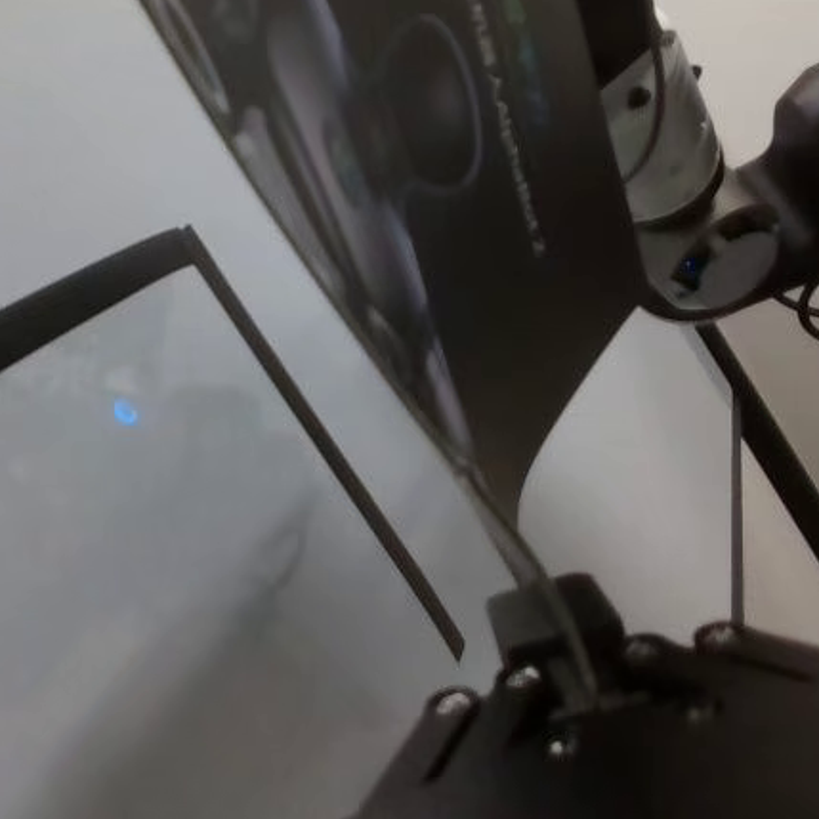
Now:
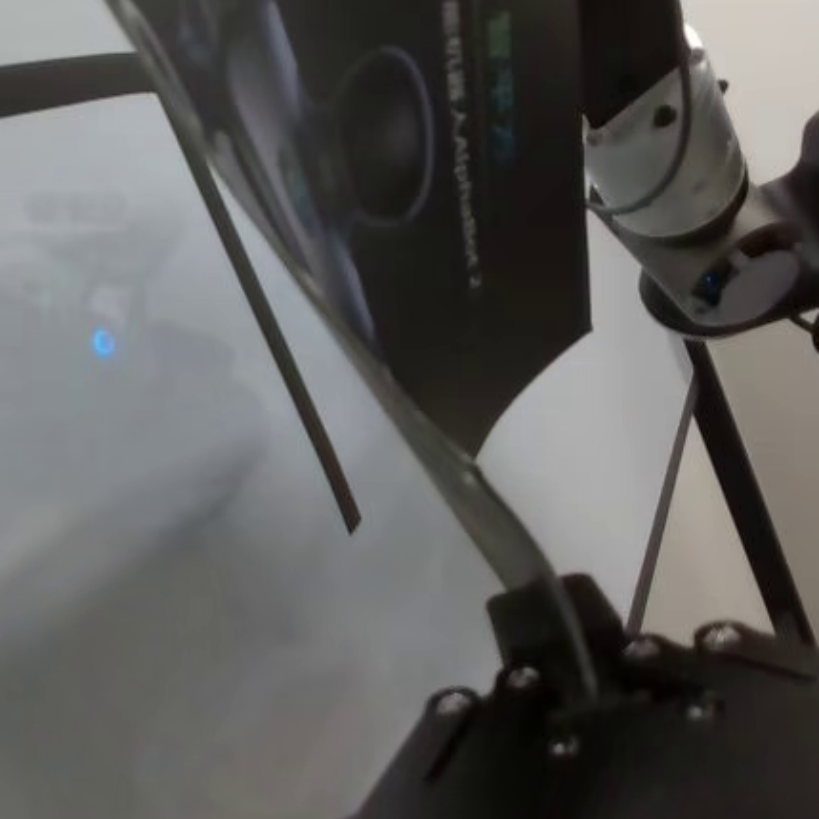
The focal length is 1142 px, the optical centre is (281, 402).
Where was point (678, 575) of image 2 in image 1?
[766, 608]
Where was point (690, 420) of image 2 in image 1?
[741, 445]
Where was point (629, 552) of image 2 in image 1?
[716, 594]
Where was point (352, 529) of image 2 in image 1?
[458, 655]
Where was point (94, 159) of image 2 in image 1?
[151, 345]
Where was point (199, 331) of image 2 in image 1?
[277, 489]
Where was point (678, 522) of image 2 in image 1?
[753, 552]
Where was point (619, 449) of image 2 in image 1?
[683, 494]
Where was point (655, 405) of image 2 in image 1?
[707, 438]
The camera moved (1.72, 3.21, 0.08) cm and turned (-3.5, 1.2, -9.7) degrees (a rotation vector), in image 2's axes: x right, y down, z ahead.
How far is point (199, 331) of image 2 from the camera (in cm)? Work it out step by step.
In image 1: (277, 489)
Lens distortion: small
Without the rotation = (277, 489) rotated by (3.5, -1.2, 9.7) degrees = (245, 415)
Disparity in y = 415 - 331 = 84 px
Pixels from centre = 415 - 402 = 13 px
Depth = (focal length · move down - pixels from centre · move ahead) / disparity = (1142 · 3.21 - 13 · 0.08) / 84 = (3665.82 - 1.04) / 84 = 3664.78 / 84 = 43.6 cm
